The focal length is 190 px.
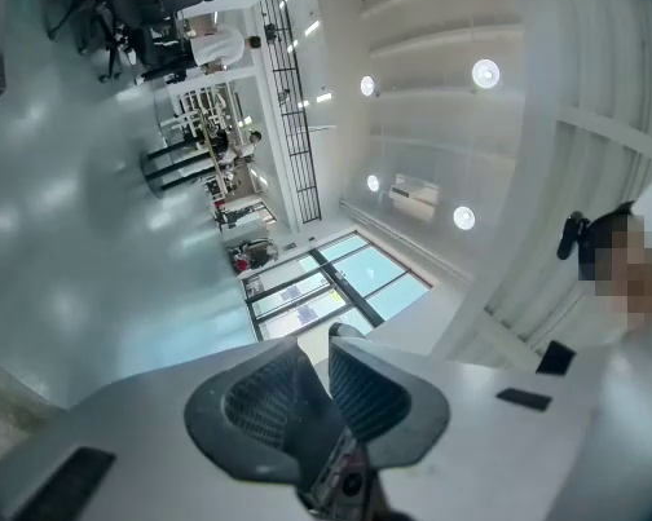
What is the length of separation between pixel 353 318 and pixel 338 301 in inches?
25.12

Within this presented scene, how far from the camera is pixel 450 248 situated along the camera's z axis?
16.760 feet

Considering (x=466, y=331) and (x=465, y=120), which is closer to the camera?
(x=466, y=331)

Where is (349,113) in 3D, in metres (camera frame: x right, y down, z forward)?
(0.914, -5.094, 5.687)

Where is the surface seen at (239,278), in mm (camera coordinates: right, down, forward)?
(-2688, 604, 5800)

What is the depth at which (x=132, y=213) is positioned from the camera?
112.7 cm

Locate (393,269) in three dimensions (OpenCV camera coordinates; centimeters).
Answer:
(202.4, 28.6, 572.8)

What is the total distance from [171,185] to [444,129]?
6.00 metres

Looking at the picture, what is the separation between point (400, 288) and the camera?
5.21 metres

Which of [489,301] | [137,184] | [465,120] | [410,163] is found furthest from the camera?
[410,163]

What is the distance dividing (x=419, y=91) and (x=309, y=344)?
7.25m

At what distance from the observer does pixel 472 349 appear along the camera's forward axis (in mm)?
2178

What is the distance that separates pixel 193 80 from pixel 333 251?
660.2 centimetres

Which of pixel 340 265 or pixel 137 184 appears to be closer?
pixel 137 184

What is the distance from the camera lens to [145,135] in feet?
5.03

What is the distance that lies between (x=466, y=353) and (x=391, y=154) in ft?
19.49

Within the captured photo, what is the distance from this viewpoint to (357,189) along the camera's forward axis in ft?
24.46

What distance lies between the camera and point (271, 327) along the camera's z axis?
15.845 ft

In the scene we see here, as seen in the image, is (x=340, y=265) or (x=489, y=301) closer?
(x=489, y=301)

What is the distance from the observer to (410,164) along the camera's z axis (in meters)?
5.38

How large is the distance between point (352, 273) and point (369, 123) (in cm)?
537.1

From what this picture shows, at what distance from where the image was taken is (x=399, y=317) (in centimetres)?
415.6

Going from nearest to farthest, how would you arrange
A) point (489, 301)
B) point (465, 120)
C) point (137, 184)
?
point (137, 184) → point (489, 301) → point (465, 120)
